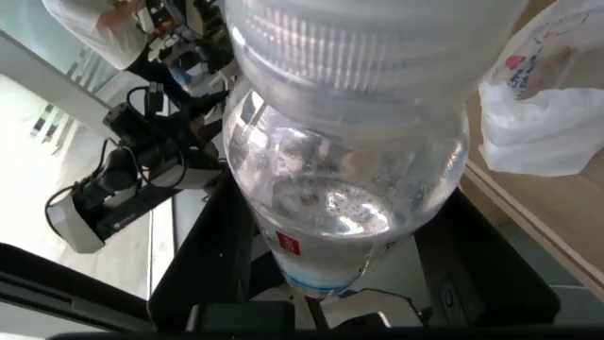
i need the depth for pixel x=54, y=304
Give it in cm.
I'd say 31.9 cm.
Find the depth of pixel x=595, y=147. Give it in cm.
Around 41.6 cm.
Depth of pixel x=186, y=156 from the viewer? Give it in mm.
Roughly 613 mm from the viewpoint.
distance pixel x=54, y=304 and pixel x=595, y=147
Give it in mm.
Around 693 mm, point to point.
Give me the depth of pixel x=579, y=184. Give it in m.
The depth is 0.413 m.
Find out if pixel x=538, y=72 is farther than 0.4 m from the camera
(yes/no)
Yes
